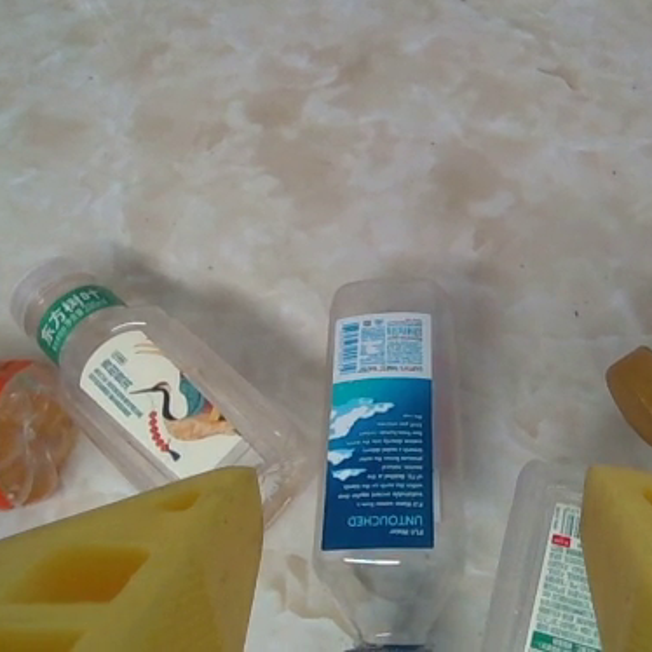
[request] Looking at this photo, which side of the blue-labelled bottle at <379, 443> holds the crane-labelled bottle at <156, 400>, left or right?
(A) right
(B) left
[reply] B
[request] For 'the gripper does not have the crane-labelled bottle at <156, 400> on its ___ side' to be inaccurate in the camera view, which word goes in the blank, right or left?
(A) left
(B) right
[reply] A
